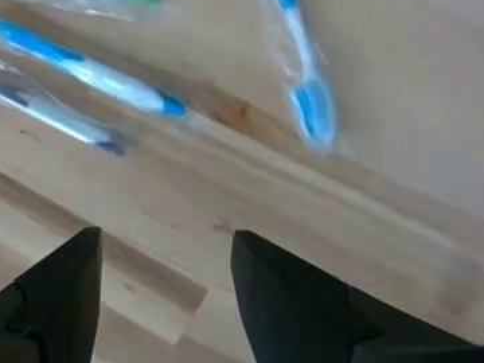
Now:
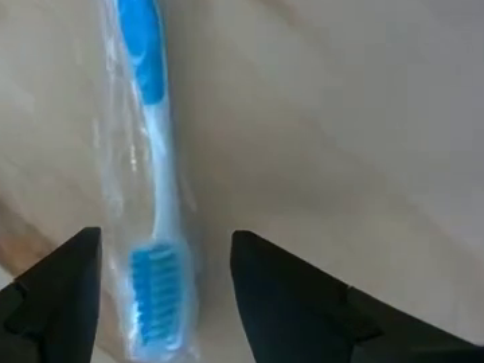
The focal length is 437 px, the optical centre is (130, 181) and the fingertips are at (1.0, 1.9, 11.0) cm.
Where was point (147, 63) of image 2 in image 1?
out of view
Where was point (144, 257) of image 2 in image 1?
[302, 90]
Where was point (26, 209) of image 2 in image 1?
[227, 88]
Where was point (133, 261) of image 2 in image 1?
[297, 91]
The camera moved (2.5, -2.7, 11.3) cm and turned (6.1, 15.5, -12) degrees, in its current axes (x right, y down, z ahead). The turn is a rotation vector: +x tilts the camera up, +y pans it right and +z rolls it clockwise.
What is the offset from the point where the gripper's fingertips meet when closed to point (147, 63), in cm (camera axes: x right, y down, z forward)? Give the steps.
Match in image 1: out of view, so can't triangulate
Depth ≈ 11.5 cm
Right of the camera = (x - centre x) × depth / focal length = (147 - 130) × 11.5 / 437 = 0.4 cm
Down from the camera = (y - centre y) × depth / focal length = (63 - 181) × 11.5 / 437 = -3.1 cm
From the fingertips = (right, down, depth) - fingertips = (0.4, -3.1, 11.5) - (1.0, 1.9, 11.0) = (-0.6, -5.0, 0.5) cm
Between the fingers? no
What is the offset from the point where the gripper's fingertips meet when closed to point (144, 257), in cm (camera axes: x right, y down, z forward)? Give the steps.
Match in image 1: (302, 90)
Lens distortion: small
Without the rotation = (302, 90) rotated by (-6.1, -15.5, 12) degrees = (184, 165)
Shift in y = 165 - 257 = -92 px
Pixels from centre = 165 - 181 = -16 px
Depth = (focal length × move down - pixels from centre × move ahead) / shift = (437 × (-2.7) - (-16) × 11.3) / (-92) = (-1179.9 - (-180.8)) / (-92) = -999.1 / (-92) = 10.9 cm
Right of the camera = (x - centre x) × depth / focal length = (144 - 130) × 10.9 / 437 = 0.3 cm
Down from the camera = (y - centre y) × depth / focal length = (257 - 181) × 10.9 / 437 = 1.9 cm
From the fingertips = (right, down, depth) - fingertips = (0.3, 1.9, 10.9) - (1.0, 1.9, 11.0) = (-0.7, 0.0, -0.1) cm
Between the fingers? yes
